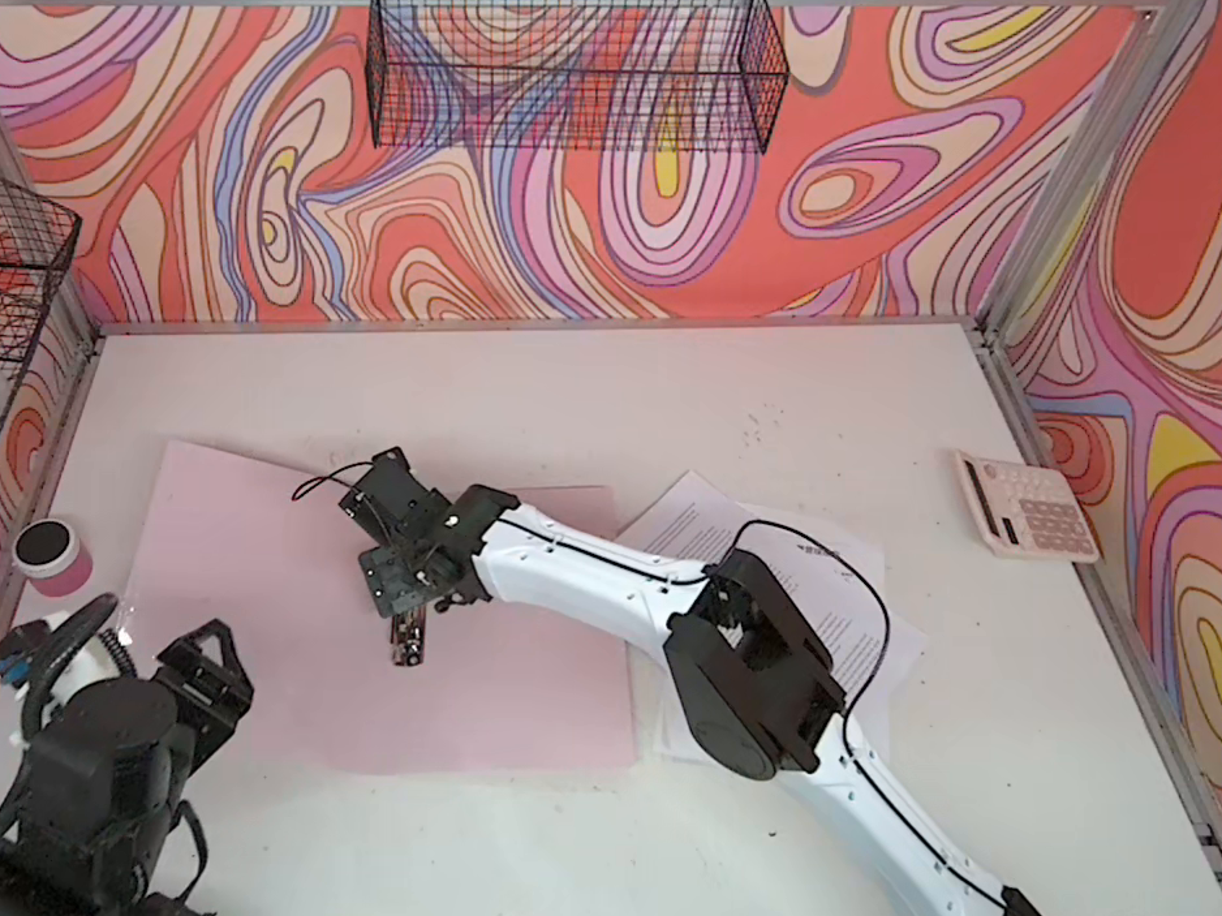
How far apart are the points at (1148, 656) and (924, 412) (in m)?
0.343
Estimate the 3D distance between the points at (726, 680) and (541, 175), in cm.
70.5
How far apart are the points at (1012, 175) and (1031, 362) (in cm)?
24.9
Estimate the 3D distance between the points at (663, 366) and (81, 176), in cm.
74.6
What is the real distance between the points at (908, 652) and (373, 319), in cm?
75.2
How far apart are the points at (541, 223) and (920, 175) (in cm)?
45.0
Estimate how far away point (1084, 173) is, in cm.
109.3
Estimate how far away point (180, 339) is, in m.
1.257
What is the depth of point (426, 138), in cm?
108.7
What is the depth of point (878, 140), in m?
1.088
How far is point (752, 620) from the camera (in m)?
0.657
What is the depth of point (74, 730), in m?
0.492
